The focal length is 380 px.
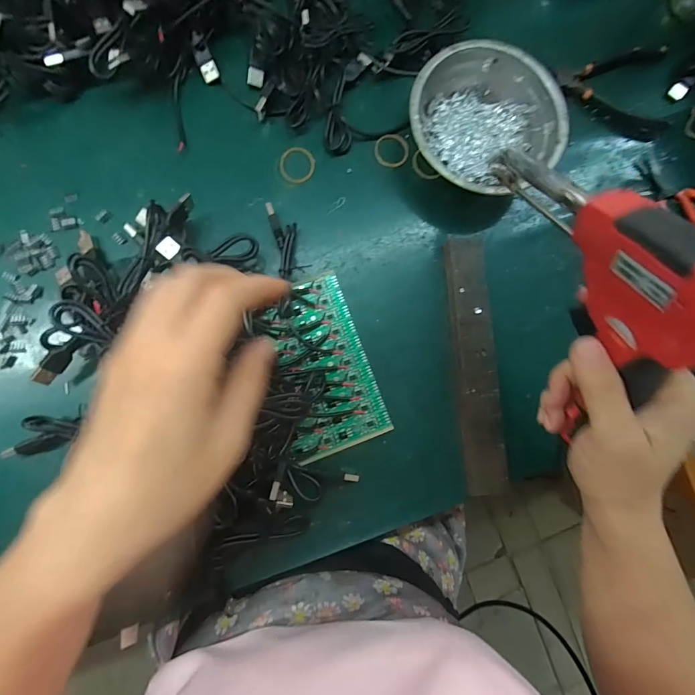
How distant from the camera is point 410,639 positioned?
22.7 cm

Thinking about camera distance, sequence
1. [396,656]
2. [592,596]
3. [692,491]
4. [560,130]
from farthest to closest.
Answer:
[692,491]
[560,130]
[592,596]
[396,656]

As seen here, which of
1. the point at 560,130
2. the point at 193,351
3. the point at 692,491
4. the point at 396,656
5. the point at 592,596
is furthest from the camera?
the point at 692,491

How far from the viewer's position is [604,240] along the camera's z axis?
189mm

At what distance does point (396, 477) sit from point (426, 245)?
0.647ft

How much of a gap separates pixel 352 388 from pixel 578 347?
0.545 ft

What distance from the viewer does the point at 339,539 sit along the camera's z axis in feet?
1.002

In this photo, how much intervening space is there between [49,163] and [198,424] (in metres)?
0.290

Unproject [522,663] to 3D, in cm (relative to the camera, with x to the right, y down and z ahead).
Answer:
(42.3, 76.3, 93.0)

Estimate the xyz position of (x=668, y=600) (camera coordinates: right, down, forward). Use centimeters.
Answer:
(20.8, 16.4, 24.9)

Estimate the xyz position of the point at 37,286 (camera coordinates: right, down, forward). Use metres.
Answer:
(-0.244, -0.048, 0.302)

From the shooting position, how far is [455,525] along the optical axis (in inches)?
19.61

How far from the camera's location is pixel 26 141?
1.014 ft

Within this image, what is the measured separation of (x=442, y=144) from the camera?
333mm

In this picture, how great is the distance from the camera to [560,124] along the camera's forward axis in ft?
1.032

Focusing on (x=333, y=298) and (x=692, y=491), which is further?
(x=692, y=491)

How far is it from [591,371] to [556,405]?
0.054 metres

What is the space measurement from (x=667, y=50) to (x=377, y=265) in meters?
0.339

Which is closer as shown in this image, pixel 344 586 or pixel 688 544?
pixel 344 586

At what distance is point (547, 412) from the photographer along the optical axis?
10.06 inches

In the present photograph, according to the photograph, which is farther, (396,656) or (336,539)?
(336,539)

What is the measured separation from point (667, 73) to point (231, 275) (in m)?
0.457

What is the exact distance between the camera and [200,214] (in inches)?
12.62
